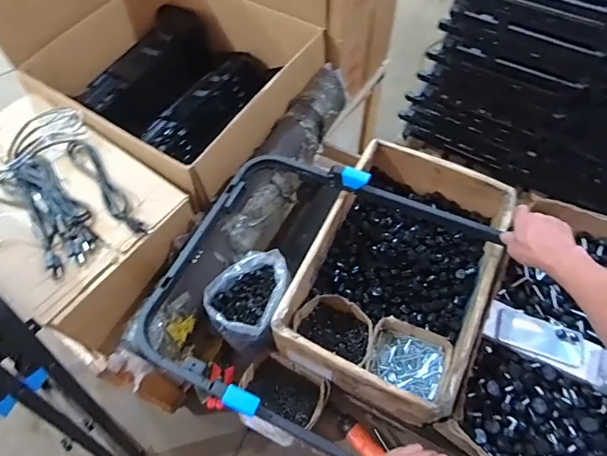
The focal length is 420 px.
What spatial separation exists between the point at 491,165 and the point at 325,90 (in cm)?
110.8

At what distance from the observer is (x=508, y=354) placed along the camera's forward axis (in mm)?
846

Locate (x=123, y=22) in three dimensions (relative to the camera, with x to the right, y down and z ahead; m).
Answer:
(-0.518, -0.593, 1.202)

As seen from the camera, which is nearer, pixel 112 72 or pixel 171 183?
pixel 171 183

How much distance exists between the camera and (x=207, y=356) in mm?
940

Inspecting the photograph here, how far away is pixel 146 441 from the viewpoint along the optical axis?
1.44 m

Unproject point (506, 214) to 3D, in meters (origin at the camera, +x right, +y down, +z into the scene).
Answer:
(0.428, -0.029, 0.878)

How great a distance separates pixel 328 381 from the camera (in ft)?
2.82

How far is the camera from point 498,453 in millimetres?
750

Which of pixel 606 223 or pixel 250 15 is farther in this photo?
pixel 250 15

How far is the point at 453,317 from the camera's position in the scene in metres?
0.89

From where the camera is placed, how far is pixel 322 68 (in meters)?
1.13

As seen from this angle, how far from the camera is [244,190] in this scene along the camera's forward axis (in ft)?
2.95

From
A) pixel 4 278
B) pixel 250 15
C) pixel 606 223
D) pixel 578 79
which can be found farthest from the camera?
pixel 578 79

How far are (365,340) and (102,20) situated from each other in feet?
3.62

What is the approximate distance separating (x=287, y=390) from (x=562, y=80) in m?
1.32

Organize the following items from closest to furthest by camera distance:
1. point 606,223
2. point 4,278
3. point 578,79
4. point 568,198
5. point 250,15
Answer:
1. point 4,278
2. point 606,223
3. point 250,15
4. point 578,79
5. point 568,198

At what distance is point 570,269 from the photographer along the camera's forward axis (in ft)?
1.96

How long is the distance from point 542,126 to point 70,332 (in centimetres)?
165.9

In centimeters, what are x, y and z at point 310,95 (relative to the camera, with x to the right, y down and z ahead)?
(1.8, -34.2, 107.5)

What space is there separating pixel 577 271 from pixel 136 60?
117.7 cm

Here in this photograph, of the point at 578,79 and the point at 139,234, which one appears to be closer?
the point at 139,234

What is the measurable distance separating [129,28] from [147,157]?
57.9cm
